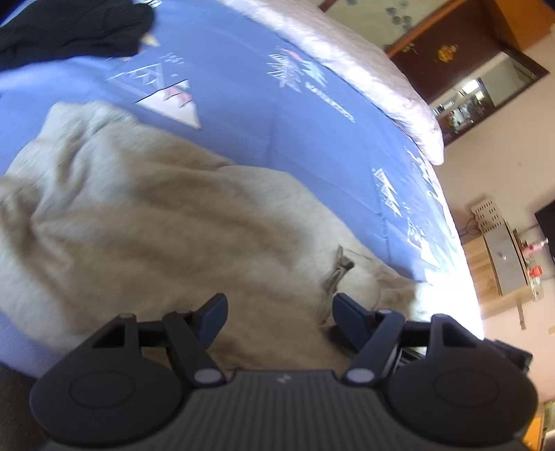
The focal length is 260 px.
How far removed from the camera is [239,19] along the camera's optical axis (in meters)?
0.56

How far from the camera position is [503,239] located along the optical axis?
3.289ft

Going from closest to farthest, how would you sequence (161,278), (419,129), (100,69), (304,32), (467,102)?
(161,278), (100,69), (304,32), (419,129), (467,102)

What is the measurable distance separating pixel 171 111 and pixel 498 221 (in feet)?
6.13

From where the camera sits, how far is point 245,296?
21.4cm

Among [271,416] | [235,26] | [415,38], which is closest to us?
[271,416]

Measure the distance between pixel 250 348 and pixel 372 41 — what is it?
2.42m

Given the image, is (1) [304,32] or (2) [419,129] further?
(2) [419,129]

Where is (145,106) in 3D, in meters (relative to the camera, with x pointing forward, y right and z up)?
(0.244, -0.167, 0.157)

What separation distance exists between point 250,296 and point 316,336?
3.21 inches

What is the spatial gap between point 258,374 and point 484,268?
57.53 inches

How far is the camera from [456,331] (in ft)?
0.25

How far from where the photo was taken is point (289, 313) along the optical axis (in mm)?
235

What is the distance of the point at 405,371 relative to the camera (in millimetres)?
57

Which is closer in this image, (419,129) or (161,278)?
(161,278)

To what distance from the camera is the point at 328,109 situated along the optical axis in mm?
564

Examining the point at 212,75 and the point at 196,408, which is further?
the point at 212,75

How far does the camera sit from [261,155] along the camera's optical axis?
329 mm

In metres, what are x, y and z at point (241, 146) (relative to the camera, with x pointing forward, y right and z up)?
(0.313, -0.057, 0.119)

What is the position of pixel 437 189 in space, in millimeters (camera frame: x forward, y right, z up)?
(918, 631, 202)

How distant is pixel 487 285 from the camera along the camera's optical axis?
1.01 meters

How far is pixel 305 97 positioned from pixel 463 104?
367.0 cm

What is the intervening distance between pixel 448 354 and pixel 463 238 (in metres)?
1.88
